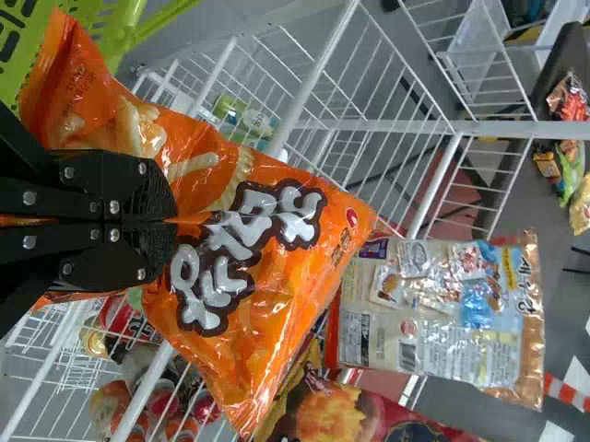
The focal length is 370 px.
> I'd like to know which is nearer the camera: point (x=532, y=276) or point (x=575, y=66).
point (x=532, y=276)
> What's the z-distance of point (x=347, y=292) from the camera, in mm?
approximately 396 mm
> Could you work out the distance between point (x=392, y=245) and point (x=498, y=388), in mm?
approximately 172 mm
> Please estimate how far point (x=412, y=330) lies from point (x=575, y=66). Report lengths in mm.
approximately 1155 mm
> how far is it point (x=532, y=276) to point (x=347, y=292)
Report lengths in mm.
approximately 182 mm
